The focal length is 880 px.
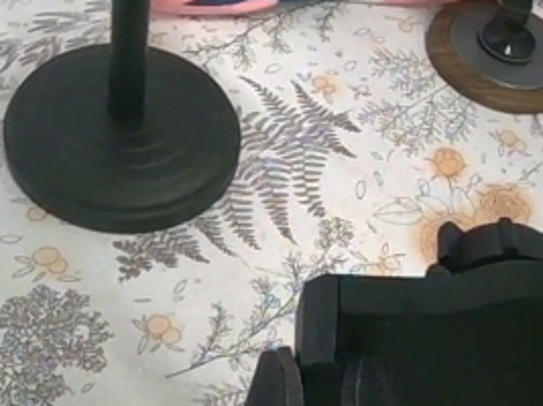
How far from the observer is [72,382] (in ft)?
1.18

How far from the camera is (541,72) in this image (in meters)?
0.51

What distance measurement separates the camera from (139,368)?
14.46 inches

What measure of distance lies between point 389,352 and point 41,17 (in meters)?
0.39

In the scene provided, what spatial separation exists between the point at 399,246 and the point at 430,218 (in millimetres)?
26

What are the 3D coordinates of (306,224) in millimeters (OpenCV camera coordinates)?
(18, 11, 427)

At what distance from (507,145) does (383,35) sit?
102mm

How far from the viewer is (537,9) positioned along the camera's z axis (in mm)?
561

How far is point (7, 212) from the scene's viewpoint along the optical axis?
407mm

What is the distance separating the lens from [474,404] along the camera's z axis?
0.472 ft

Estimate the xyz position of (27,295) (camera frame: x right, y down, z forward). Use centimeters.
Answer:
(-10.3, 4.0, 38.1)

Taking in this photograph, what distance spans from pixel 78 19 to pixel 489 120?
233 millimetres

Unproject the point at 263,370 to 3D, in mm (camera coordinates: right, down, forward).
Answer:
(-1, 26, 132)

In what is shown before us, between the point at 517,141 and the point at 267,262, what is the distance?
17.1 cm

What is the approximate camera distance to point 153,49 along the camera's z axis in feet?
1.51

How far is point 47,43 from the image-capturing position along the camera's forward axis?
47.6cm

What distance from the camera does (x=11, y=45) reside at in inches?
18.59

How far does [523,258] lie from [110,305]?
266 mm
